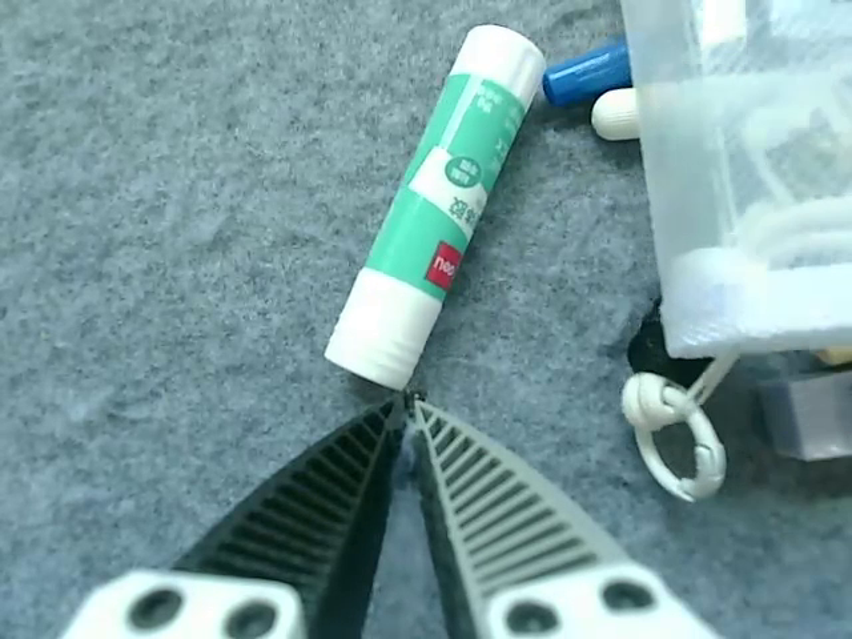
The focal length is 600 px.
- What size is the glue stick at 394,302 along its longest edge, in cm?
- 7.9 cm end to end.
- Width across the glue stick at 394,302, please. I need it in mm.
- I'd put it at 18 mm.
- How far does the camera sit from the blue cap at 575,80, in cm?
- Close to 13.6 cm.
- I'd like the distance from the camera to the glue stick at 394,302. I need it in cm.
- Looks like 12.4 cm.
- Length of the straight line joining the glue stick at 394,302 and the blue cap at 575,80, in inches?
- Somewhere around 2.6 in.
